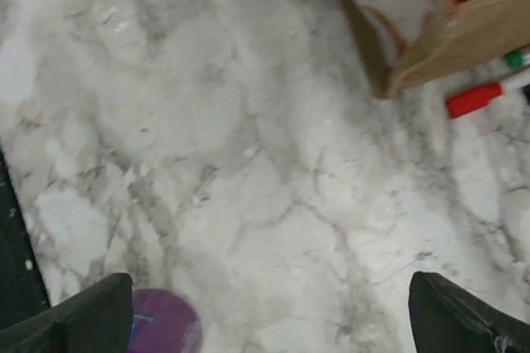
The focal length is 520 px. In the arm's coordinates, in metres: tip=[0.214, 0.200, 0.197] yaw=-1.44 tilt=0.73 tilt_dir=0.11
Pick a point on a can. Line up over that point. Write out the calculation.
Can: at (165, 339)
Where the gripper would land: (274, 204)
Error right in the picture ≈ -0.057 m
Error up in the picture ≈ -0.065 m
Picture right, in the arm's axes = (cos(yaw), sin(yaw)) = (cos(-1.44), sin(-1.44)) = (0.130, -0.991)
Picture up, in the arm's axes = (-sin(yaw), cos(yaw)) = (0.991, 0.130)
Move = error right × picture right + error up × picture up = -0.057 × (0.130, -0.991) + (-0.065) × (0.991, 0.130) = (-0.072, 0.048) m
Goal = tip + move = (0.214, 0.200) + (-0.072, 0.048) = (0.142, 0.248) m
Length of the move = √((-0.072)² + 0.048²) = 0.087 m
Lined up already (within 0.02 m)? 0.087 ≥ 0.02, so no
